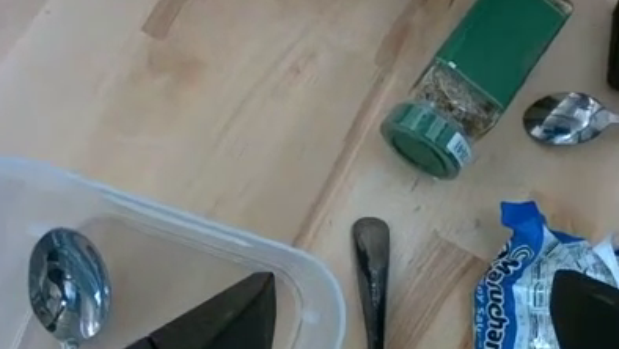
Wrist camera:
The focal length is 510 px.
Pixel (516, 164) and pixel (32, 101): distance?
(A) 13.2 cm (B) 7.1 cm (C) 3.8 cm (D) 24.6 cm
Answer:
(D)
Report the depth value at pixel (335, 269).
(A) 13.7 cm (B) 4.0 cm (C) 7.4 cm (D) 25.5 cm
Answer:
(D)
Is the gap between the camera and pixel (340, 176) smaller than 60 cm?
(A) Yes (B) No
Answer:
(A)
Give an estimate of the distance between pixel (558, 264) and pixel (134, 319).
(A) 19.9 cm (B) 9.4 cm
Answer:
(A)
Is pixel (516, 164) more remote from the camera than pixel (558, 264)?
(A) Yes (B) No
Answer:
(A)
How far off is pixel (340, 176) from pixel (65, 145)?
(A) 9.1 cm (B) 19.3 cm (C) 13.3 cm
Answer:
(C)
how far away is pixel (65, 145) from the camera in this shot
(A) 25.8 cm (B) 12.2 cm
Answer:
(A)
